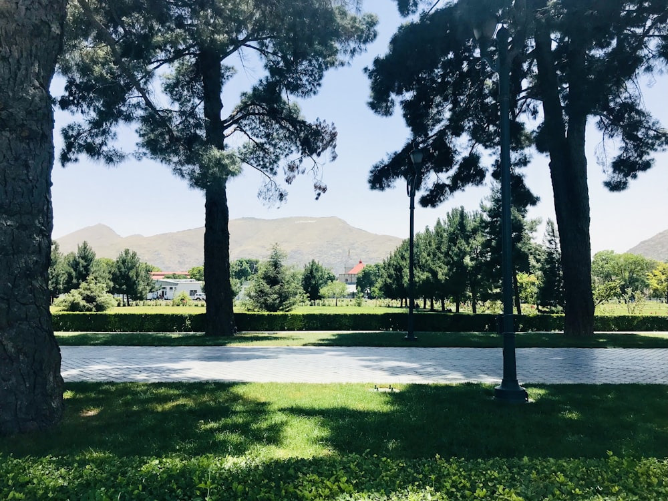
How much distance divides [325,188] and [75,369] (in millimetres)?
10569

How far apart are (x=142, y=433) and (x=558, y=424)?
4.51 meters

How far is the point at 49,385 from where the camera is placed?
5102 mm

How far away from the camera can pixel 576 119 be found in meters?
14.8

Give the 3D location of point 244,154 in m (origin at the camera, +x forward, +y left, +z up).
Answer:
(17.11, 3.26, 3.50)

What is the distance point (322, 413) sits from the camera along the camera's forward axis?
5582 millimetres

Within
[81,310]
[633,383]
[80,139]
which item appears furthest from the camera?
[81,310]

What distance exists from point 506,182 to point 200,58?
1333 cm

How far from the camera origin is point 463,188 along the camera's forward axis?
1866cm

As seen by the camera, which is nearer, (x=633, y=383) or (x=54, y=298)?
(x=633, y=383)

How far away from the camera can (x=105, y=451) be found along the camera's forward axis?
14.0 ft

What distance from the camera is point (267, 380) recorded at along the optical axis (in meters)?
8.04

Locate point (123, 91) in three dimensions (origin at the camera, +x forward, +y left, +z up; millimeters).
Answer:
(13992, 6275, 4759)

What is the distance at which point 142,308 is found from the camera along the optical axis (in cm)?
4169

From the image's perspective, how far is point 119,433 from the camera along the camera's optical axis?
491 cm

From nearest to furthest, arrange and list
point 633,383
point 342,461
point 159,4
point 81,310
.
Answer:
point 342,461 < point 633,383 < point 159,4 < point 81,310

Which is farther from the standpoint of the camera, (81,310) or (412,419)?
(81,310)

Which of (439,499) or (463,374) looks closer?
(439,499)

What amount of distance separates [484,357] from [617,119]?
34.9 feet

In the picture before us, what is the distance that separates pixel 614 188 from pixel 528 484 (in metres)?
17.5

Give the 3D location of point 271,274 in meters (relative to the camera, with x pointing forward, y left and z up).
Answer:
(27.17, 3.62, -1.38)

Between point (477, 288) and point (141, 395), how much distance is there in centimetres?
2465

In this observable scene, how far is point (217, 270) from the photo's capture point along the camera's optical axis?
16.2 metres
